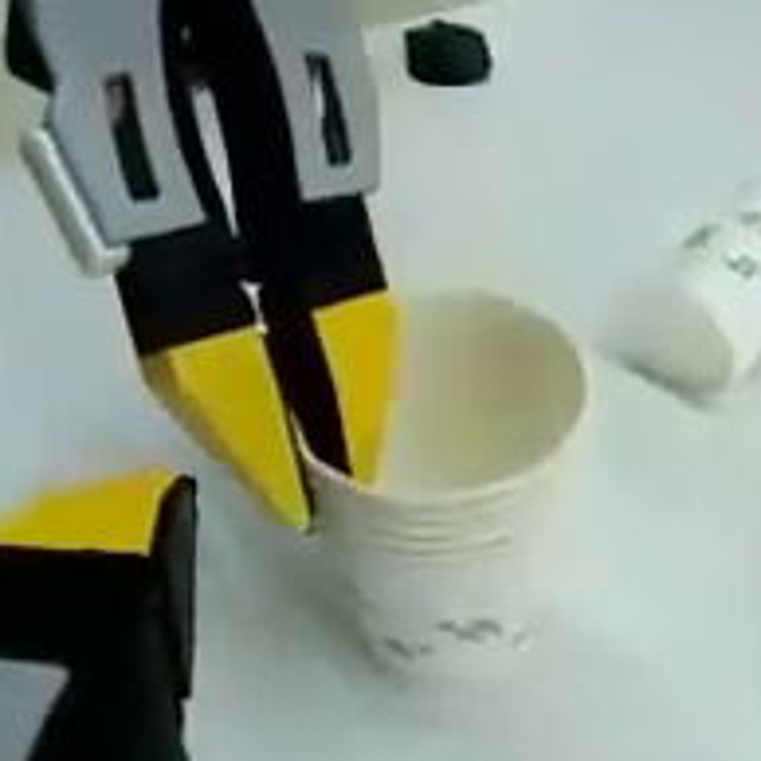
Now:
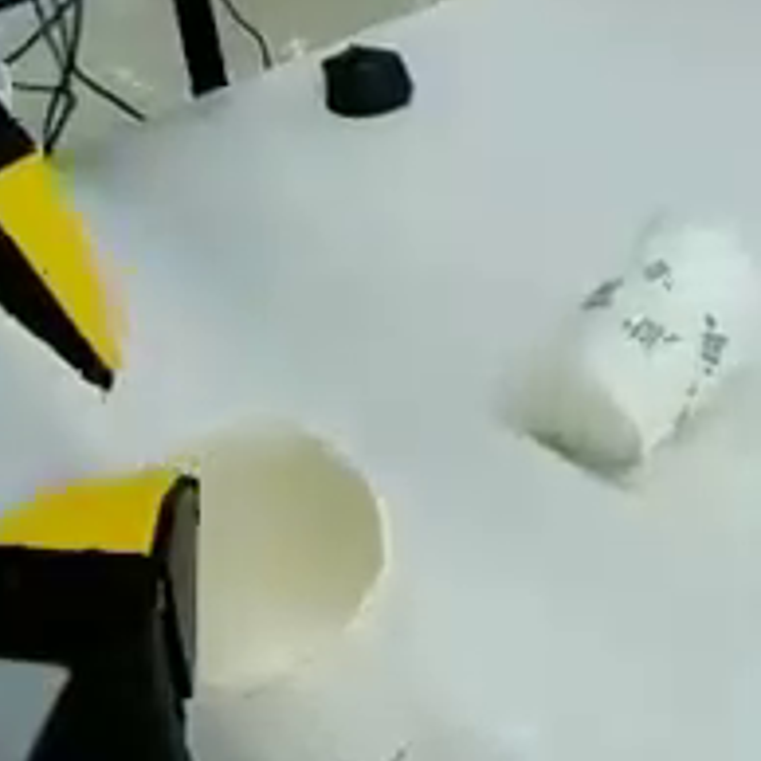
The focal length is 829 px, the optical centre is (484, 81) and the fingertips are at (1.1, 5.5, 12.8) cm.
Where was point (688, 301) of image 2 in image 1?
out of view
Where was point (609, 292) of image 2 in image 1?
[706, 235]
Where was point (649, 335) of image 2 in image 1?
[746, 269]
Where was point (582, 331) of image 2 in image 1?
[682, 264]
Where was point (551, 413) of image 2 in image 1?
[644, 337]
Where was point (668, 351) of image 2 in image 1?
out of view
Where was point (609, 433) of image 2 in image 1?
[704, 354]
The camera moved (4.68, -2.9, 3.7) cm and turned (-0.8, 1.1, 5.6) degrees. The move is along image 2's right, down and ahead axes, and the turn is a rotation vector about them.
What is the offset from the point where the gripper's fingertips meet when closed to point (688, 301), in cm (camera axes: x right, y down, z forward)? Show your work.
In image 1: out of view, so can't triangulate
Depth by eye ≈ 29.2 cm
Right of the camera ≈ 7.5 cm
Down from the camera ≈ 8.1 cm
Offset = (right, down, depth) - fingertips = (7.5, 8.1, 29.2) - (1.1, 5.5, 12.8) = (6.4, 2.6, 16.4) cm
Between the fingers? no
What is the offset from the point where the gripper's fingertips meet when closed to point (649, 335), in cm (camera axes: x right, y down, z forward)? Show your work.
In image 1: (746, 269)
Lens distortion: large, but it mostly cancels out here
Without the rotation = (746, 269) rotated by (0.8, -1.1, -5.6) degrees = (744, 230)
Disparity in y = 230 - 335 = -105 px
Pixels from centre = 230 - 81 = 149 px
Depth = (focal length · move down - pixels from centre · move ahead) / disparity = (829 · (-2.9) - 149 · 3.7) / (-105) = (-2404.1 - 551.3) / (-105) = -2955.4 / (-105) = 28.1 cm
Right of the camera ≈ 5.8 cm
Down from the camera ≈ 9.0 cm
Offset = (right, down, depth) - fingertips = (5.8, 9.0, 28.1) - (1.1, 5.5, 12.8) = (4.7, 3.5, 15.3) cm
Between the fingers? no
